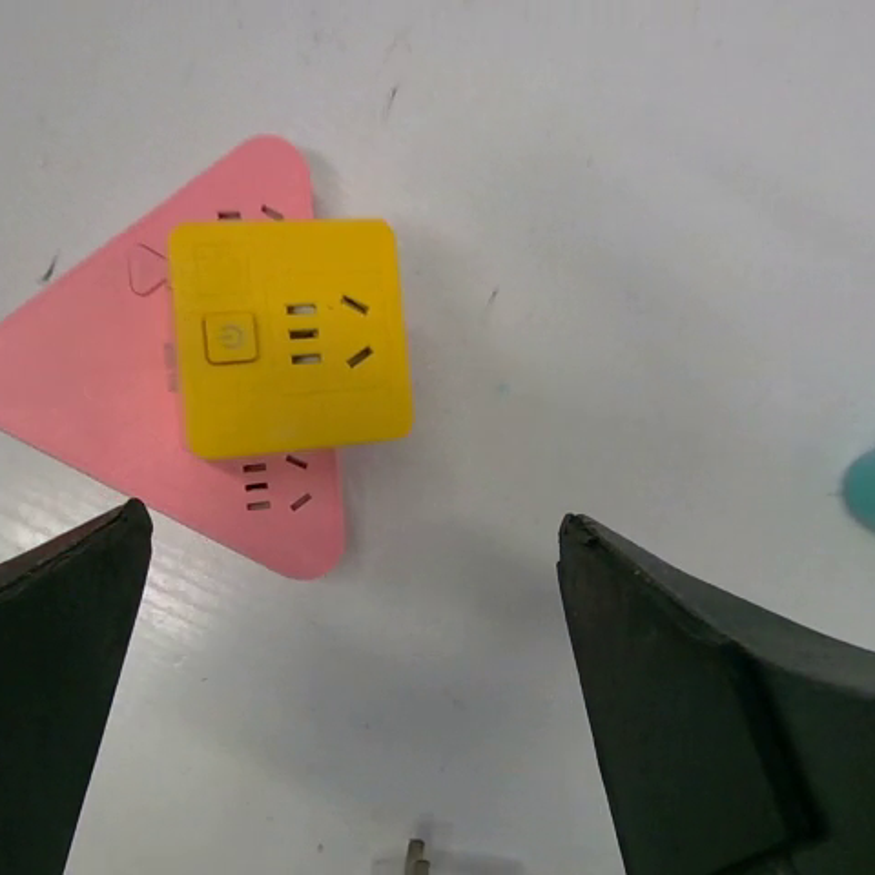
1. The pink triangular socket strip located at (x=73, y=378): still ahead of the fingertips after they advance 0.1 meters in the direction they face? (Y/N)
N
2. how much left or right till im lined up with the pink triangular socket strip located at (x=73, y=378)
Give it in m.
0.09 to the left
